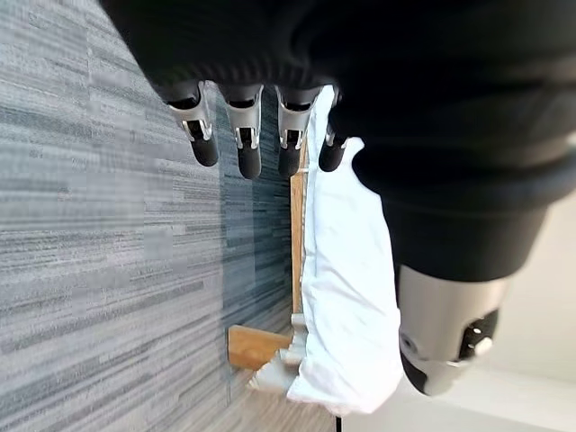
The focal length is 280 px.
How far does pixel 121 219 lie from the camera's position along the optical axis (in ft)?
2.190

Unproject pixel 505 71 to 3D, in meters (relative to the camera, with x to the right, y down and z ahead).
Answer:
(0.033, -0.025, 0.044)

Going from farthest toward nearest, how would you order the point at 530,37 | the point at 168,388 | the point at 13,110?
the point at 168,388
the point at 13,110
the point at 530,37

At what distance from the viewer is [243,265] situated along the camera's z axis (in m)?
1.031

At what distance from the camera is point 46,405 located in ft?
1.798

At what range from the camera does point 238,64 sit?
69 millimetres

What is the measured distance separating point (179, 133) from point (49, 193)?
0.350 m

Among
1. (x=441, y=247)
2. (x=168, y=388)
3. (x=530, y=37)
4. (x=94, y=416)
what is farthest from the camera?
(x=168, y=388)

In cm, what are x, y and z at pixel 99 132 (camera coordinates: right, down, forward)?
(-42.7, -21.8, 62.0)

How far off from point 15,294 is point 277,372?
66.6cm

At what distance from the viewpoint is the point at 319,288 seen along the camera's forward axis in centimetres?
80.5

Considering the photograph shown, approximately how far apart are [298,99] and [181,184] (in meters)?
0.754

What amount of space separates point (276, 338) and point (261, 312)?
20.1 centimetres

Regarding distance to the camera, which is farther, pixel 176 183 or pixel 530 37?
pixel 176 183

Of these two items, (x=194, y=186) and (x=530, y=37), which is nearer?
(x=530, y=37)

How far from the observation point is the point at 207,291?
0.889 meters

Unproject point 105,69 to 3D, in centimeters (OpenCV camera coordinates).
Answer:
(-41.7, -35.9, 62.4)

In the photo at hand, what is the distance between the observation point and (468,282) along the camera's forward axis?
0.067 meters

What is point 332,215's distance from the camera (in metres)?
0.809

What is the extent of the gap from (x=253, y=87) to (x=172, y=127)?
763mm

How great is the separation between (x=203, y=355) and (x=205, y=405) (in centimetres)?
16.6

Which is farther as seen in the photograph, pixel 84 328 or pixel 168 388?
pixel 168 388

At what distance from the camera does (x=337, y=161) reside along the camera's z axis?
0.177m
